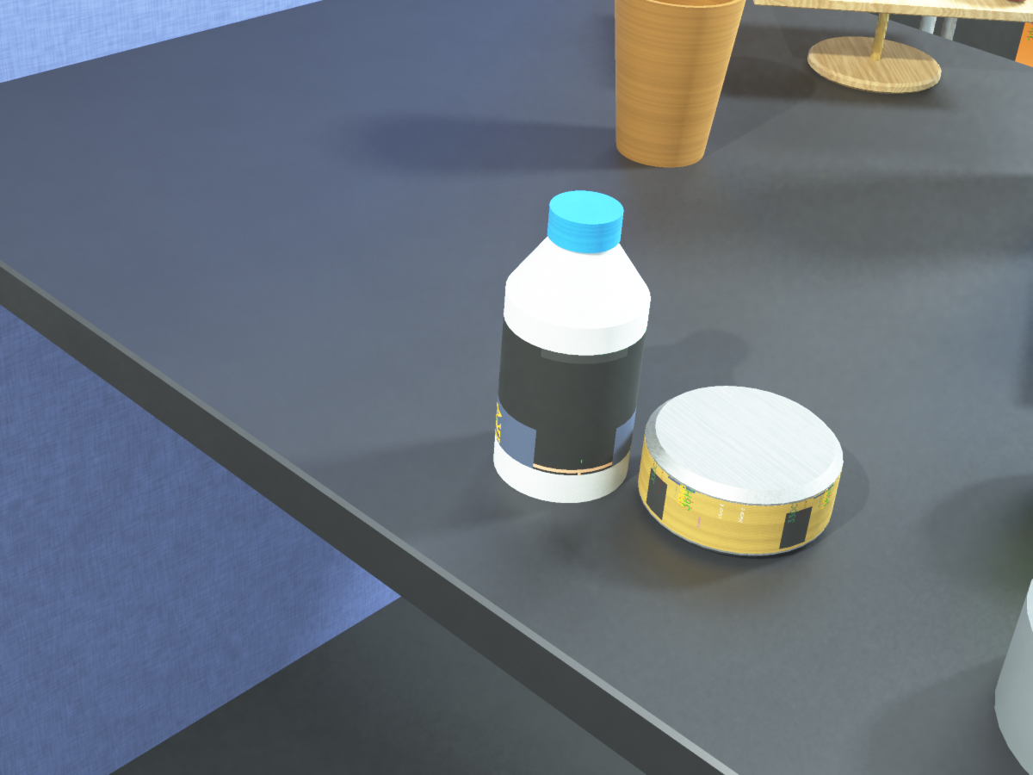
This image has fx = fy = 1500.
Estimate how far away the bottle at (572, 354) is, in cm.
64.9
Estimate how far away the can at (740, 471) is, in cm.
62.1
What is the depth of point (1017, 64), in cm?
114.6
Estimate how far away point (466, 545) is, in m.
0.62
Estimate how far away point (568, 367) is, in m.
0.61
